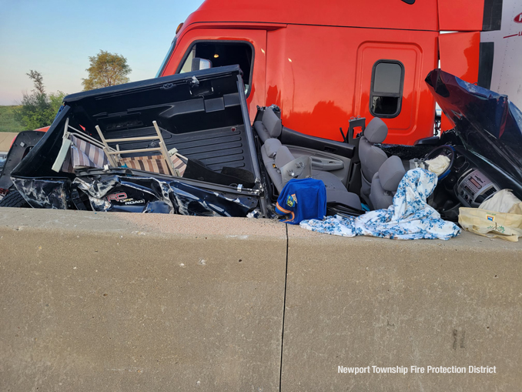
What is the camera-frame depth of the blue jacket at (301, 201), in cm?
223.4
